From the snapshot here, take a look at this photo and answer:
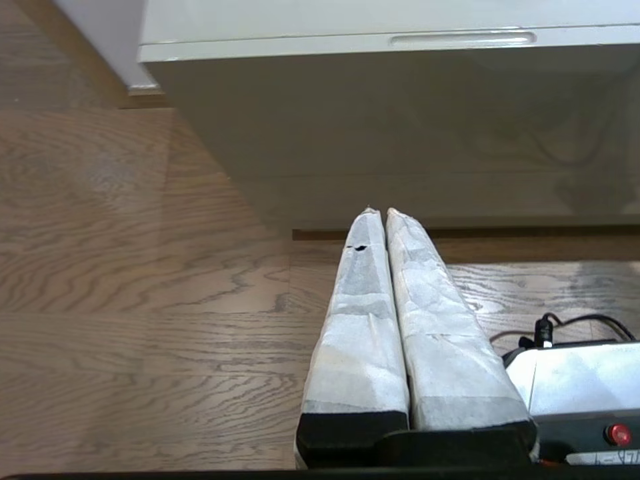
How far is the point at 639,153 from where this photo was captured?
0.529 meters

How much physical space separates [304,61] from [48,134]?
99.5cm

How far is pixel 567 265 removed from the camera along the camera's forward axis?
0.882 meters

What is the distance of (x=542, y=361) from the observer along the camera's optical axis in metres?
0.608

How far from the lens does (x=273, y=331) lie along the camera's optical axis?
91.5cm

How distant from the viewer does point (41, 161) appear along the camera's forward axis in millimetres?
1102

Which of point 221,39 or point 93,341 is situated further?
point 93,341

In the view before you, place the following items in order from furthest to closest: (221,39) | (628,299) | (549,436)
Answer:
(628,299) > (549,436) > (221,39)

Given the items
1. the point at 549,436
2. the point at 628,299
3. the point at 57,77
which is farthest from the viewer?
the point at 57,77

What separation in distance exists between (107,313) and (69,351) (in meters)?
0.113

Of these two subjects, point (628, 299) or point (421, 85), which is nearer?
point (421, 85)

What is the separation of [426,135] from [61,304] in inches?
35.07

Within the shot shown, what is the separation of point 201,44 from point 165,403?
29.68 inches

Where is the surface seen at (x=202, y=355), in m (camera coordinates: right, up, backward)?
(-0.244, -0.241, -0.920)

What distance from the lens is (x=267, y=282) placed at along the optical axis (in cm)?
94.7

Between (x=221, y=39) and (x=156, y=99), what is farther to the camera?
(x=156, y=99)

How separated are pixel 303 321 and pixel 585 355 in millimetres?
519

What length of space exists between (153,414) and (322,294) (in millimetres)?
422

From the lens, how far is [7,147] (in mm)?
1127

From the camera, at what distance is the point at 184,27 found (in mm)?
394

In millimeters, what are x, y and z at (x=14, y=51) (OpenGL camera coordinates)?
(-814, 504, -1215)

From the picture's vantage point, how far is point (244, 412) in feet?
2.885

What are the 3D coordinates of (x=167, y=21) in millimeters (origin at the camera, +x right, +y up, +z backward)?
(-135, 194, -397)
